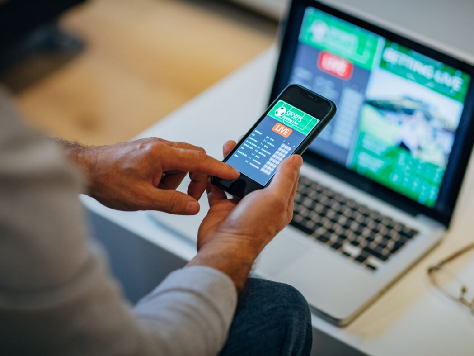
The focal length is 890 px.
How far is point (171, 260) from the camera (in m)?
0.957
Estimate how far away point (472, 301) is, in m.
0.914
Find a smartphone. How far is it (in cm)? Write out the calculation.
Pixel: (276, 139)
Opposite edges: (225, 190), (319, 95)
Span in pixels = √((319 - 225)² + (190 - 95)²) = 134 px
Real span ≈ 13.3 cm
Depth = focal length × real span / span in pixels = 890 × 13.3 / 134 = 88.3 cm
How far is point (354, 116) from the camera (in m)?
1.014
